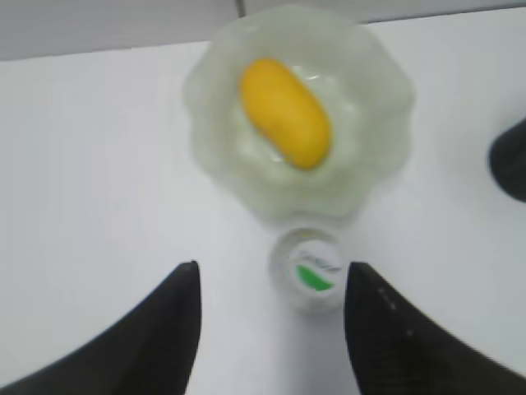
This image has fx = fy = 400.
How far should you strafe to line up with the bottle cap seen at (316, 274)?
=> That's 5 cm to the right.
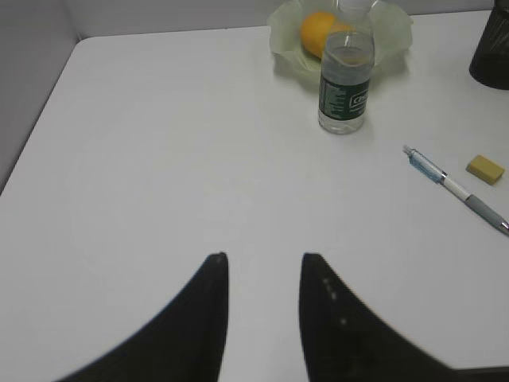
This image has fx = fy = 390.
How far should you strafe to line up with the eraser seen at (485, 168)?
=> That's 25 cm to the right.
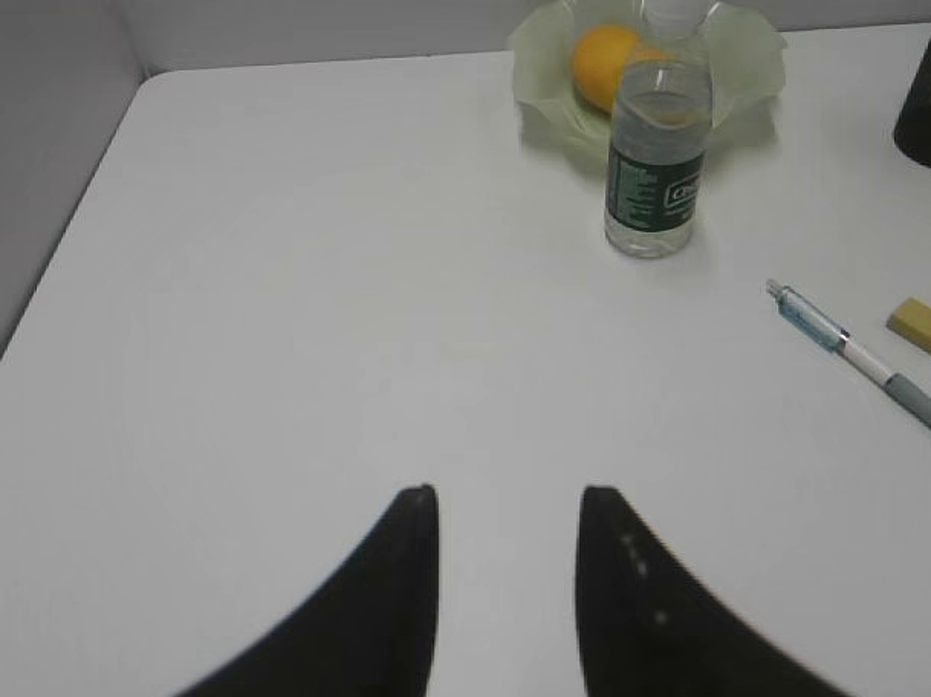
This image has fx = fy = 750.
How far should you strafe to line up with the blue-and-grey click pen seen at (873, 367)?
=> That's 21 cm to the right.
